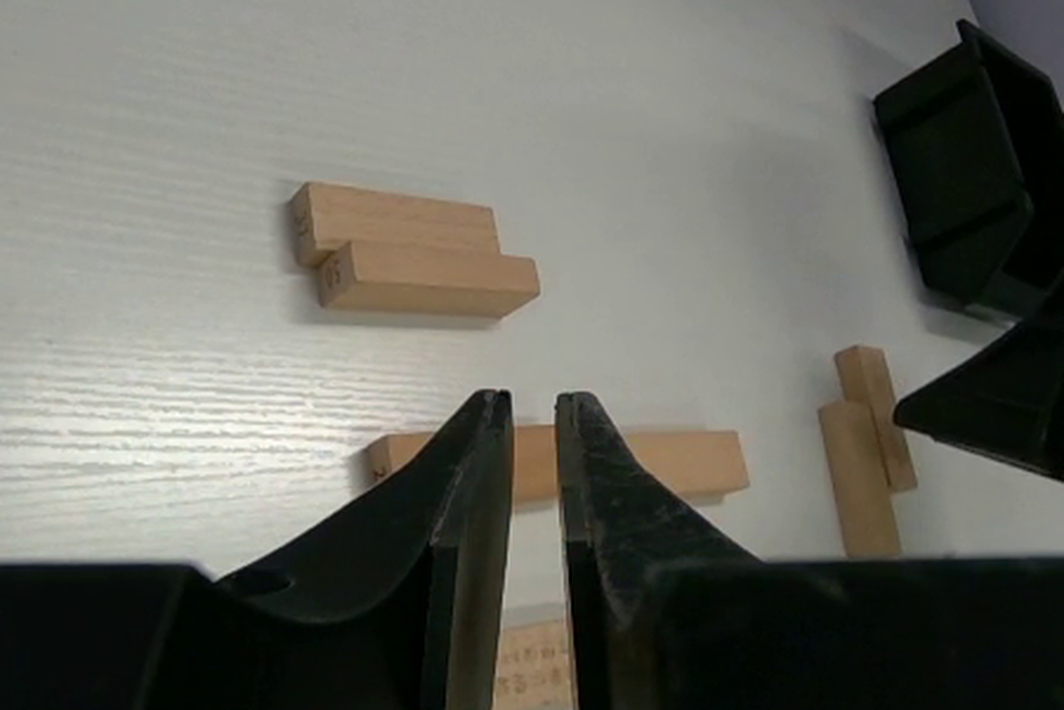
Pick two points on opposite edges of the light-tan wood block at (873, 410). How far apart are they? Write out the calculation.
Physical size ≈ 7.4 cm
Opposite edges: (857, 348), (894, 490)
Size in pixels = √((894 - 857)² + (490 - 348)²) = 147 px
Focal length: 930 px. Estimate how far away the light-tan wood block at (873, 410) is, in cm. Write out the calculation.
Distance from the camera = focal length · physical size / size in pixels = 930 · 7.4 / 147 = 46.8 cm
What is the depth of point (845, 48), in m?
0.645
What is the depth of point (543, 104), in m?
0.414
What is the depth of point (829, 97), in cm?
59.8
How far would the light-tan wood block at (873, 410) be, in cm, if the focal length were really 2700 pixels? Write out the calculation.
Distance from the camera = focal length · physical size / size in pixels = 2700 · 7.4 / 147 = 135.9 cm
